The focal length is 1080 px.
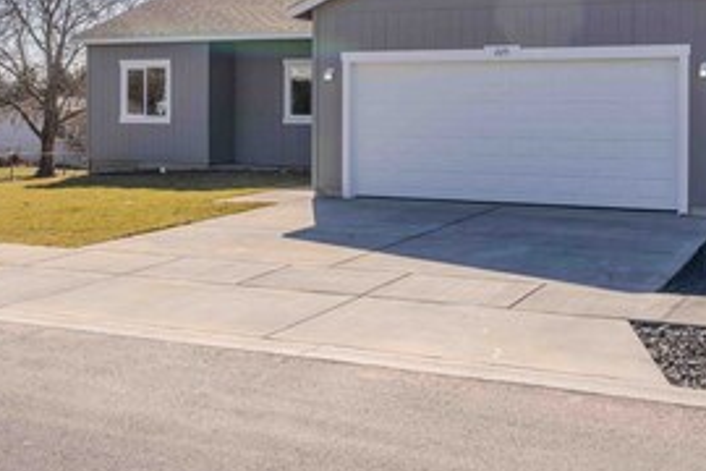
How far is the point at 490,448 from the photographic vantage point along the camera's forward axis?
5948 mm

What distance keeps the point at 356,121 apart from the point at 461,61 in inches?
79.6

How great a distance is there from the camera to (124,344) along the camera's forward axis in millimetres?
8158

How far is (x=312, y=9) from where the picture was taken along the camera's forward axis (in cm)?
1795

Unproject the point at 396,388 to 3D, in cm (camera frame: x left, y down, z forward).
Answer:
(-26, 96, 709)

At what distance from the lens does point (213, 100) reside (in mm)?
24387

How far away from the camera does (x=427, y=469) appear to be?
5.58m

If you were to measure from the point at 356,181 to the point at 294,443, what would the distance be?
481 inches

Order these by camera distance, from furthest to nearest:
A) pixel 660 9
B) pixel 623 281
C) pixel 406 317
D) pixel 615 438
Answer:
pixel 660 9, pixel 623 281, pixel 406 317, pixel 615 438

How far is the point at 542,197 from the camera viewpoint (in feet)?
54.8

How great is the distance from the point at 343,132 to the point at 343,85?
0.78 metres

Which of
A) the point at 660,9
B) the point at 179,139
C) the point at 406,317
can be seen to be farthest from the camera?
the point at 179,139

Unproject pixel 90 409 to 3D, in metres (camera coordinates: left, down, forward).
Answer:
(1.56, 1.03, 6.43)

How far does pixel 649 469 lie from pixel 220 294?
5110mm

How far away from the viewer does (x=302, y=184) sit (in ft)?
70.1

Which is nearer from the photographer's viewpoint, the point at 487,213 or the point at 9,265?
the point at 9,265

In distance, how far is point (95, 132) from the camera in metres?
25.7

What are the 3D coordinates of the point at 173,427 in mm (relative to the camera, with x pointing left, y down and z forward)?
(1008, 1067, 6128)

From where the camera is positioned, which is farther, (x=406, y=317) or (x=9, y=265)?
(x=9, y=265)

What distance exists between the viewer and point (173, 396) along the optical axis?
6.77m

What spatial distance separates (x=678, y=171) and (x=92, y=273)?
8795 millimetres

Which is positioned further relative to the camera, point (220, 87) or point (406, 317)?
point (220, 87)

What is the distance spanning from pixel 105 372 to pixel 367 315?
103 inches
